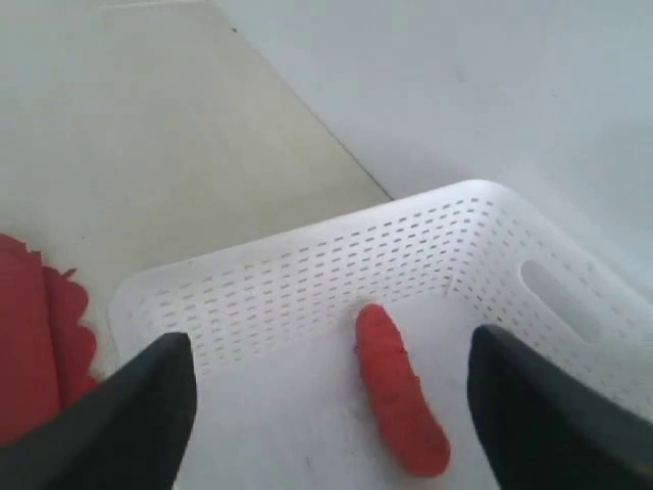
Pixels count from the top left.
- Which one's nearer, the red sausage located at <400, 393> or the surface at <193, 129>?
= red sausage located at <400, 393>
